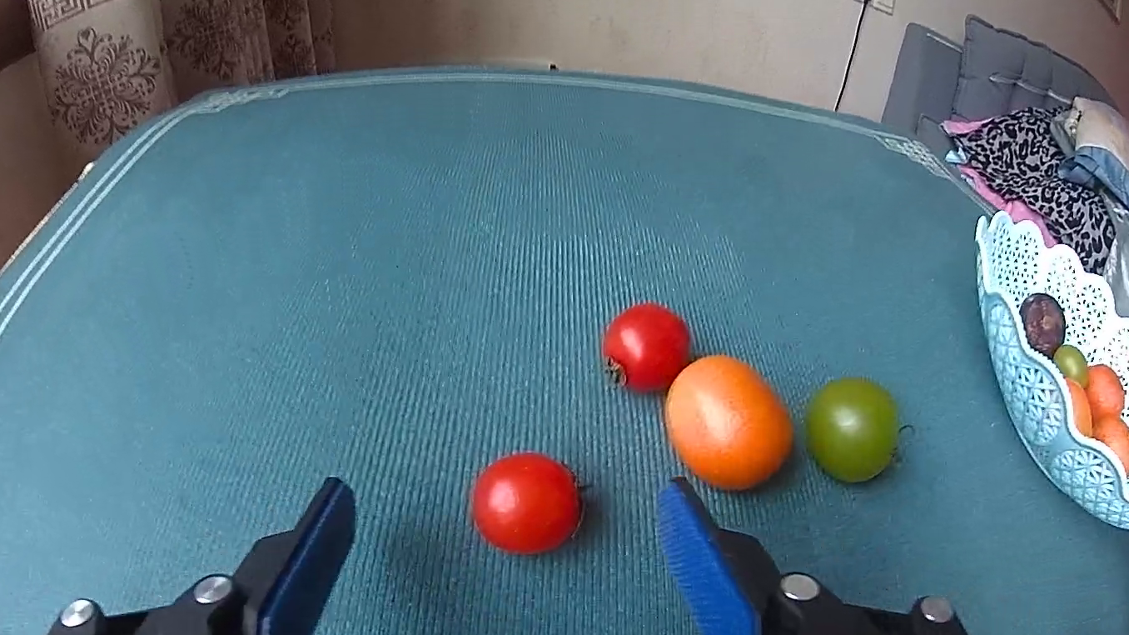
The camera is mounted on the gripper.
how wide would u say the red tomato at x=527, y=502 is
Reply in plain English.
The red tomato at x=527, y=502 is approximately 1.1 inches in width.

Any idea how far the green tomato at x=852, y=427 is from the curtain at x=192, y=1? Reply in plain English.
Measured point to point, the green tomato at x=852, y=427 and the curtain at x=192, y=1 are 29.9 inches apart.

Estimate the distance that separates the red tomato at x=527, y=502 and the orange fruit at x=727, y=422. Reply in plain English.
The real-world distance between the red tomato at x=527, y=502 and the orange fruit at x=727, y=422 is approximately 2.3 inches.

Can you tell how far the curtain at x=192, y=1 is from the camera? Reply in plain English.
Along the camera's viewing axis, the curtain at x=192, y=1 is 17.7 inches out.

